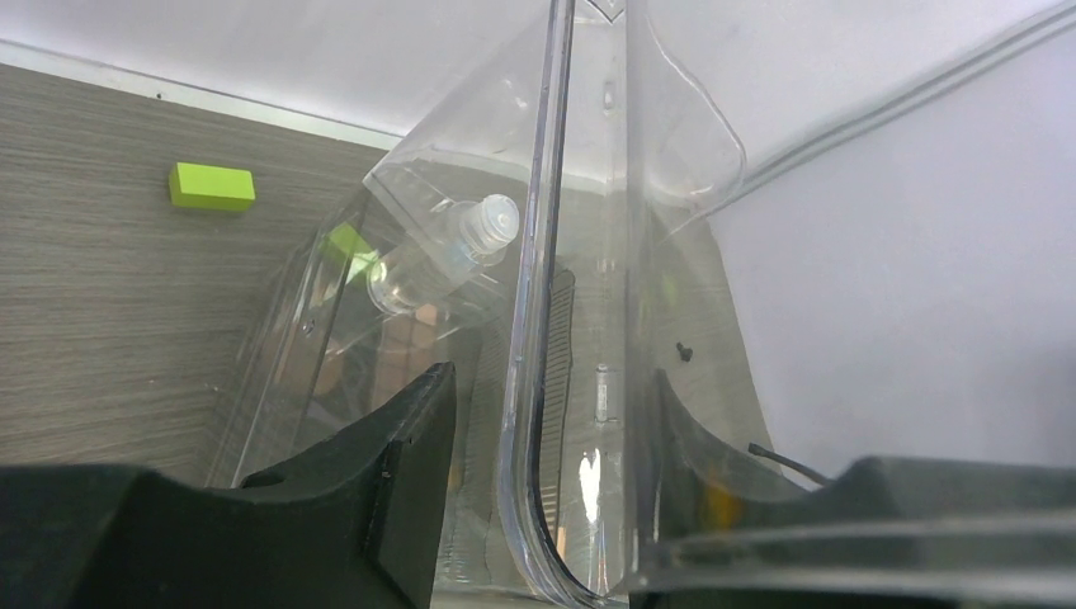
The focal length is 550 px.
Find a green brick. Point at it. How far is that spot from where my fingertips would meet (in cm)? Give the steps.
Where the fingertips would meet: at (528, 374), depth ≈ 14.9 cm
Green brick: at (212, 185), depth ≈ 39.6 cm
Ahead = object depth − fingertip depth = 39.6 − 14.9 = 24.7 cm
Right of the fingertips ≈ -23.5 cm
Down from the fingertips ≈ -10.7 cm
Total distance = √(ahead² + right² + down²) = √(24.7² + (-23.5)² + (-10.7)²) = 35.7 cm
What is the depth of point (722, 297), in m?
0.965
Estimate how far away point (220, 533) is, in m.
0.043
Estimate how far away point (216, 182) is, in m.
0.399
